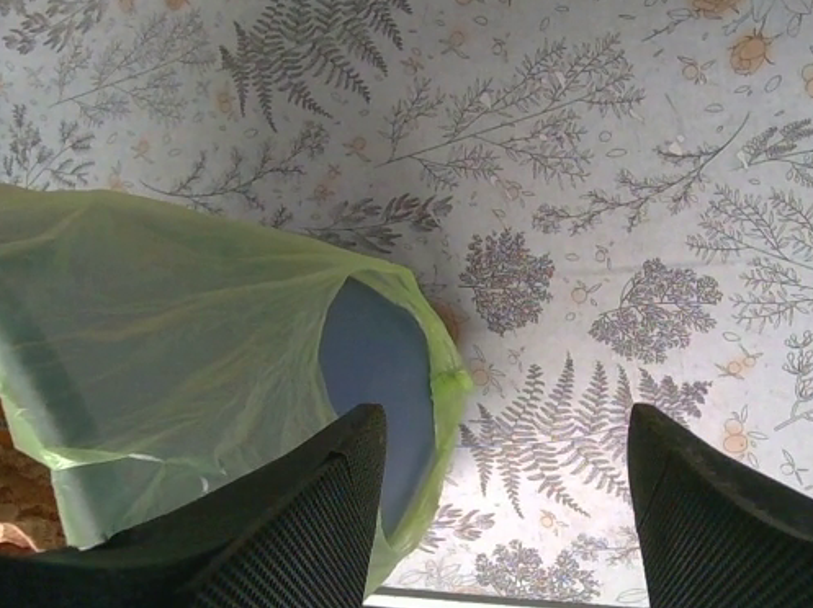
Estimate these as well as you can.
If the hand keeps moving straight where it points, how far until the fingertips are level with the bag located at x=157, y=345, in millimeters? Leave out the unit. 28
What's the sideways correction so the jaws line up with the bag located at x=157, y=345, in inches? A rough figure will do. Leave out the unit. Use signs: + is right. -4
